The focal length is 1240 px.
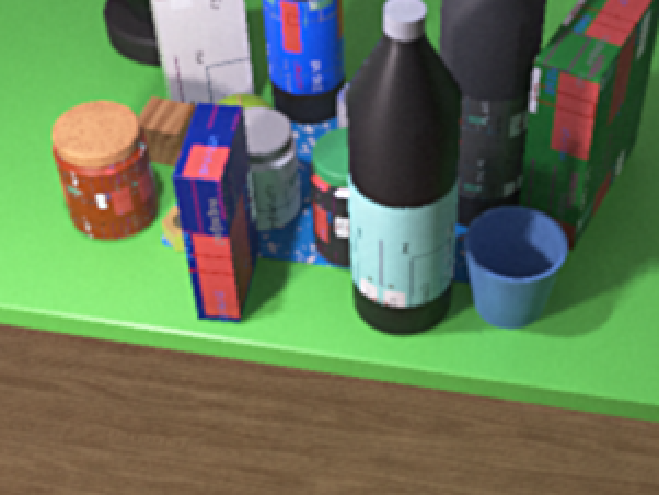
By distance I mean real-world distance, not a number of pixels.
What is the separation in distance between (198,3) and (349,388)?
3.551 ft

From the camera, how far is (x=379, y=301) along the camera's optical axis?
1.045 metres

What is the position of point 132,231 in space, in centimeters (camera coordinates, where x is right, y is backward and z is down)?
(-18.0, -115.7, -1.5)

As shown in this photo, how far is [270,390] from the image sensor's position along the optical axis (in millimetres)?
2143

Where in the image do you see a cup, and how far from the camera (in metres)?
(513,255), 1.096 metres

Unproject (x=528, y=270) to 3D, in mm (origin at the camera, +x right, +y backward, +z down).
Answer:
(178, -1099, 21)

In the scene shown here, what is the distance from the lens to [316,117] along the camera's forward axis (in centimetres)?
125.7

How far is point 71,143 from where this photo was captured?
109.9 centimetres

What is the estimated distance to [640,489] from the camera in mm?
1973

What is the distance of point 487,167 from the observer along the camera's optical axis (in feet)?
3.600

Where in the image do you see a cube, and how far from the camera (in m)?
[165,128], 1.202 m

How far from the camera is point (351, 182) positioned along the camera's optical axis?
3.211 feet

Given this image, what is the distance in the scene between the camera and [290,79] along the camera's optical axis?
4.023 feet

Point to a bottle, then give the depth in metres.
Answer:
(493,58), 1.009 metres

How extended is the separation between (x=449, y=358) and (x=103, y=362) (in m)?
1.253
